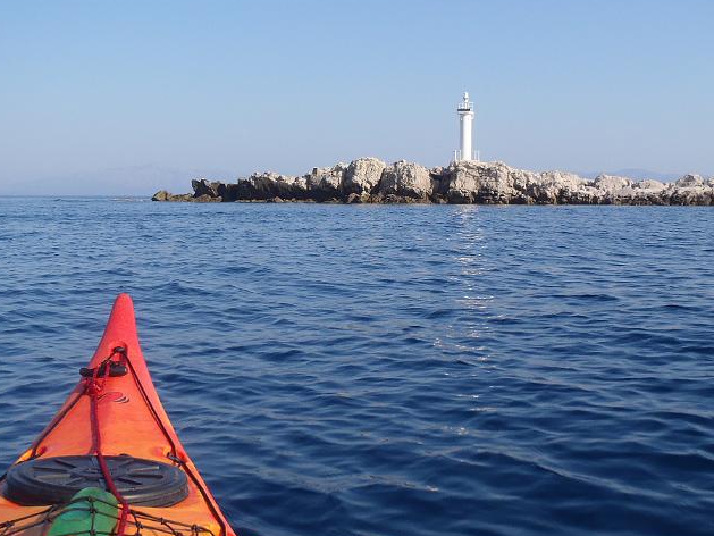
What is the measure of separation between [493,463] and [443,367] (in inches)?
124

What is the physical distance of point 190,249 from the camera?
1026 inches

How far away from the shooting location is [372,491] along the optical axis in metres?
5.49

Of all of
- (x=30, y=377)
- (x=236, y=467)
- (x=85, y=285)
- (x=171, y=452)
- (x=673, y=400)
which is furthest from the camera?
(x=85, y=285)

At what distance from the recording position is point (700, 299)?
1346 centimetres

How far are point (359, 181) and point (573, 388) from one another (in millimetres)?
65494

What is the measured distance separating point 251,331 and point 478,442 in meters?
5.75

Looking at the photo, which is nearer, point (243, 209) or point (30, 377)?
point (30, 377)

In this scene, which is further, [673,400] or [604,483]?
[673,400]

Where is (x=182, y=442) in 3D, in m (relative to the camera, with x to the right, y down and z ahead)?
(-1.54, 1.54, 6.65)

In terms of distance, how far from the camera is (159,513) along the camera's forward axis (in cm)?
399

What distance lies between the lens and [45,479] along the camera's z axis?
4.16 m

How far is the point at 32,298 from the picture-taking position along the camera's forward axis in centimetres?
1498

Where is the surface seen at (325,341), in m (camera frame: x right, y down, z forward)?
(-0.44, 1.04, 10.59)

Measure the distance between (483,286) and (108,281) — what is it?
8.62 metres

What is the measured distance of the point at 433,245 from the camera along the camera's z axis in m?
26.8

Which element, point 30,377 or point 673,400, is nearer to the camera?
point 673,400

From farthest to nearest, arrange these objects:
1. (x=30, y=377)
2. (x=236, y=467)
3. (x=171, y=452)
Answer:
(x=30, y=377)
(x=236, y=467)
(x=171, y=452)

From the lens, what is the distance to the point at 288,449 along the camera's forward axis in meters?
6.42

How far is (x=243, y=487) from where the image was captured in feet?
18.5

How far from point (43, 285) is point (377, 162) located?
58.7m

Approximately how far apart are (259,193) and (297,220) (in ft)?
115

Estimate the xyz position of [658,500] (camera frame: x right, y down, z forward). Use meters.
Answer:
(2.10, 1.61, 5.08)
